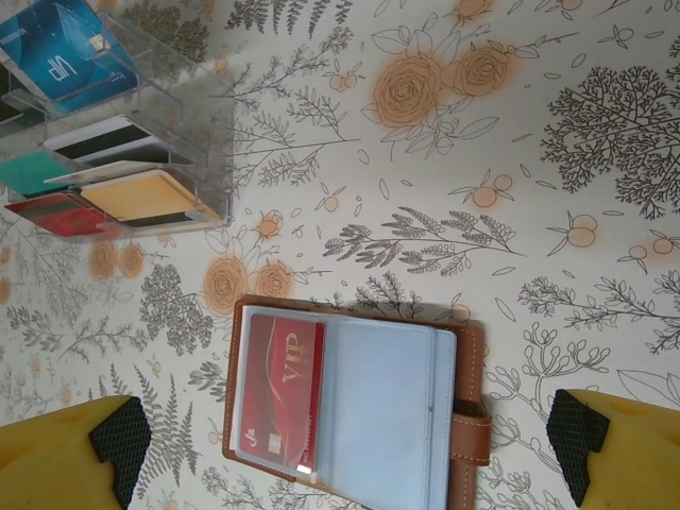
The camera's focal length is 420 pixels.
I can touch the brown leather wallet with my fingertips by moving 58 mm to the right, 82 mm down and 68 mm forward.
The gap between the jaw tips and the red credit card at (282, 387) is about 163 mm.
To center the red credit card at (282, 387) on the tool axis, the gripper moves 37 mm to the left and 104 mm down.
